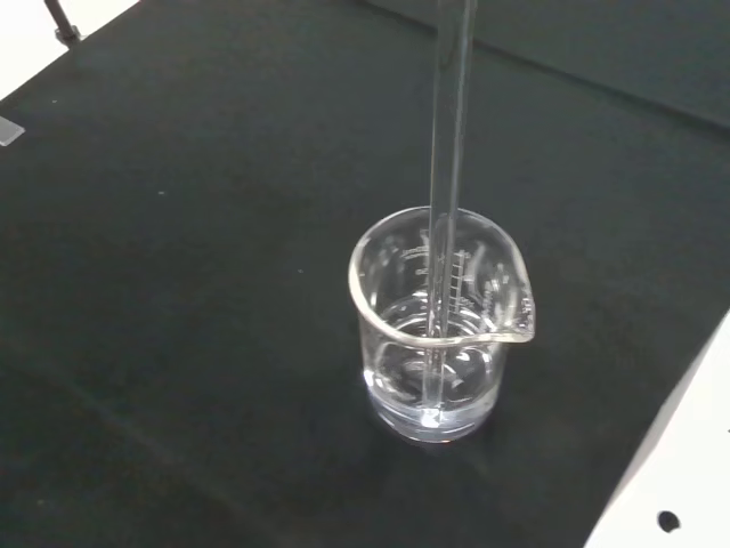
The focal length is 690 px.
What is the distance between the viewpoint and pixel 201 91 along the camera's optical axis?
49.0cm

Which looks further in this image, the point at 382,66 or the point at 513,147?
the point at 382,66

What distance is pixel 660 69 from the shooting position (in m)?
0.479

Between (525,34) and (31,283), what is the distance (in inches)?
14.60

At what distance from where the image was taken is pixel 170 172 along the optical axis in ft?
1.454

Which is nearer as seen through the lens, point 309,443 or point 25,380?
point 309,443

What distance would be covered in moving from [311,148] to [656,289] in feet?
0.732

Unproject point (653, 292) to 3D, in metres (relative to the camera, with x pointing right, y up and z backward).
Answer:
(0.151, -0.010, -0.372)

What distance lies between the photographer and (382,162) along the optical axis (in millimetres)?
440

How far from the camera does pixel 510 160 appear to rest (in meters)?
0.435

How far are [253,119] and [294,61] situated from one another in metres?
0.065

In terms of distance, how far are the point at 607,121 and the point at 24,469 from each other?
1.272 ft

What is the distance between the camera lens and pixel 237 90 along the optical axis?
48.9 cm

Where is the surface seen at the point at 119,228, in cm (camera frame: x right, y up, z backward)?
(-14.8, 2.7, -41.7)

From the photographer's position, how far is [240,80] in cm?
49.5

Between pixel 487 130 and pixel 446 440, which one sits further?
pixel 487 130

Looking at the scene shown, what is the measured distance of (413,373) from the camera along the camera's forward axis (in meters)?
0.274

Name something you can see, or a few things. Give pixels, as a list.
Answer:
- small clear glass beaker [390,363]
- thin glass rod [448,148]
